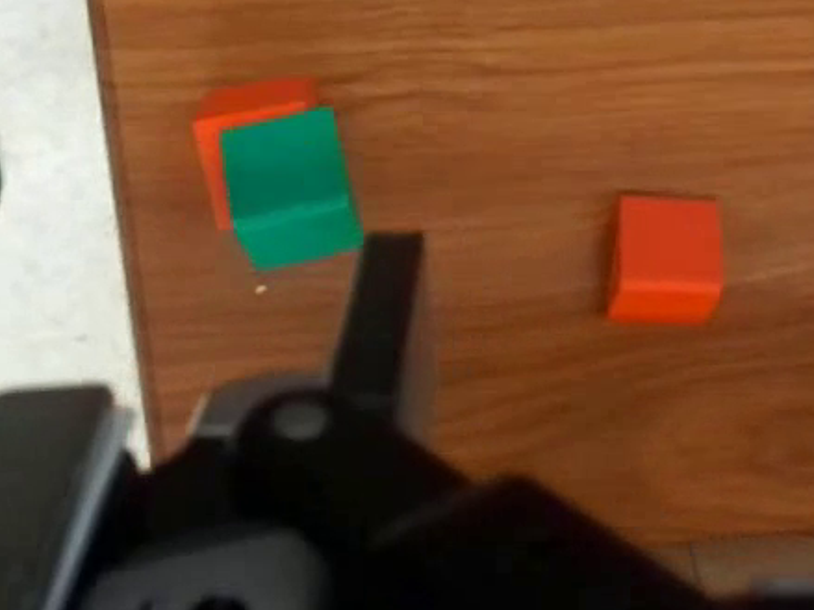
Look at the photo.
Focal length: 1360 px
Please work out how wide the orange triangle near [662, 260] is. Measure in centimeters. Roughly is fine.

3 centimetres

what depth is the green wedge near [290, 190] at
Measure in centimeters. Roughly is fine.

34 centimetres

